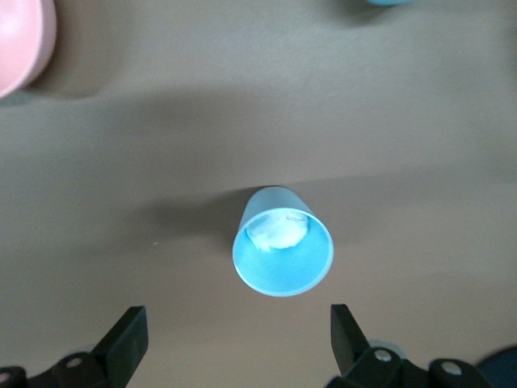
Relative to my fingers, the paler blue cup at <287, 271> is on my right.
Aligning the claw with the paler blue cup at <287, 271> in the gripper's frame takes 1.4 inches right and 0.8 inches down.
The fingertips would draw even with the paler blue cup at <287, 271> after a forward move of 4.5 inches.
